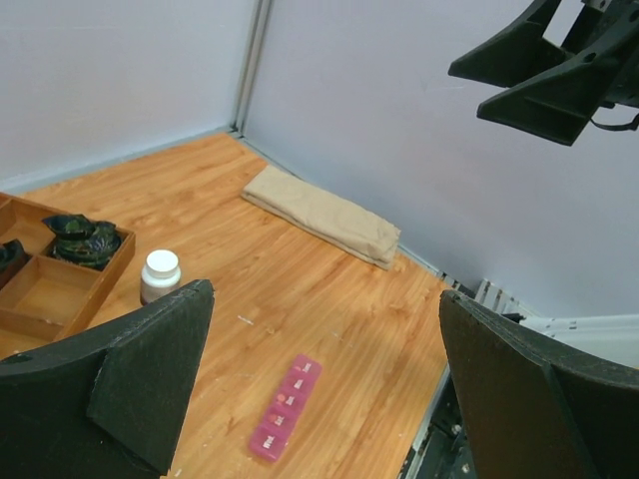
1. What does the beige cloth measure lengthwise?
1. 326 millimetres
2. 539 millimetres
1.
2. The jar and the beige cloth: which is further from the camera?
1. the beige cloth
2. the jar
1.
